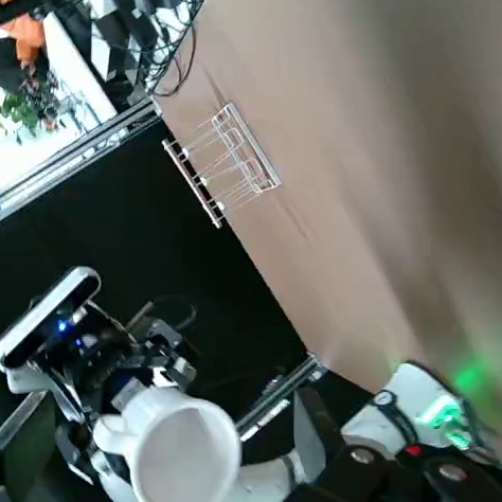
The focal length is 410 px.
you're the gripper. is the white cup less than 41 centimeters from your fingertips? (Y/N) Answer: Y.
